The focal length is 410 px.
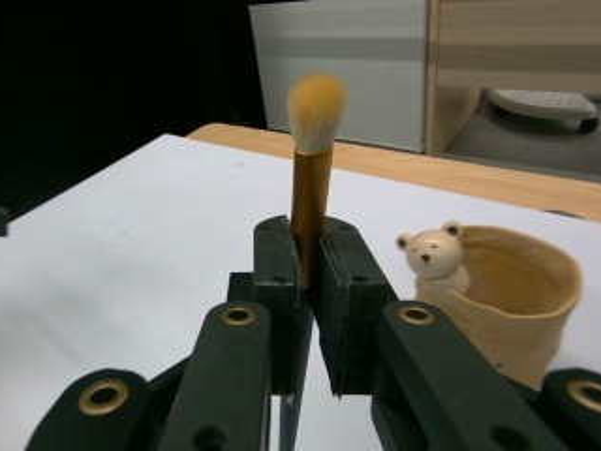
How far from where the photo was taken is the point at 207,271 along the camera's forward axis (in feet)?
1.216

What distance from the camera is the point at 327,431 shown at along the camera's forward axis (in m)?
0.242

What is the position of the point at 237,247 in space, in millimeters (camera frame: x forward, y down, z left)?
(394, 21, 62)

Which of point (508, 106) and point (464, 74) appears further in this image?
point (508, 106)

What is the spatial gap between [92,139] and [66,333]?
987 mm

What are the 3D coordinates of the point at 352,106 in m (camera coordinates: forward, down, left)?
(1.620, -0.467, -0.198)

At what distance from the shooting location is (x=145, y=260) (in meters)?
0.398

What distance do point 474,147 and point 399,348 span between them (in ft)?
5.766

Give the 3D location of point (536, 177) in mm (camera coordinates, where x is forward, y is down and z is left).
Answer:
(450, -50, -247)

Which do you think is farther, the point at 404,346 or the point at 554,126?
the point at 554,126

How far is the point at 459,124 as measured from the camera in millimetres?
1746

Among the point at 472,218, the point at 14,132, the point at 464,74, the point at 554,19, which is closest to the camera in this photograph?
the point at 472,218

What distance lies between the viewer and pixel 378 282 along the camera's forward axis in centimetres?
7.9

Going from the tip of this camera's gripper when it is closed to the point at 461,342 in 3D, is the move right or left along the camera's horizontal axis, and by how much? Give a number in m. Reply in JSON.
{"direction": "right", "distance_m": 0.025}

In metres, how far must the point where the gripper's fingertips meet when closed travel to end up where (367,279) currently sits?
0.036

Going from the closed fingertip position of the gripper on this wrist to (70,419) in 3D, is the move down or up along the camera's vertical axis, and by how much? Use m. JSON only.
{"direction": "down", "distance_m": 0.018}

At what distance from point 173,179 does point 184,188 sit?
36mm

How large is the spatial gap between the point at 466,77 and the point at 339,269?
146.5 cm

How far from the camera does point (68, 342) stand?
12.66 inches

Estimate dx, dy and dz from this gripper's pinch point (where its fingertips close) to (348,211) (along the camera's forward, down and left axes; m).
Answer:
(0.302, -0.021, -0.048)

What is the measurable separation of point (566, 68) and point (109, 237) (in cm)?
131.1

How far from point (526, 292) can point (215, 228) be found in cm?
28.4

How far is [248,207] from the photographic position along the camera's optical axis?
1.470 ft

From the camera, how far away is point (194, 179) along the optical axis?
519 mm

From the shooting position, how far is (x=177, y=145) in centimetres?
61.9

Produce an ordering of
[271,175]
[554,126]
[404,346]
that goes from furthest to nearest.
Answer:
[554,126] → [271,175] → [404,346]

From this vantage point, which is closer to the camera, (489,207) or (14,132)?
(489,207)
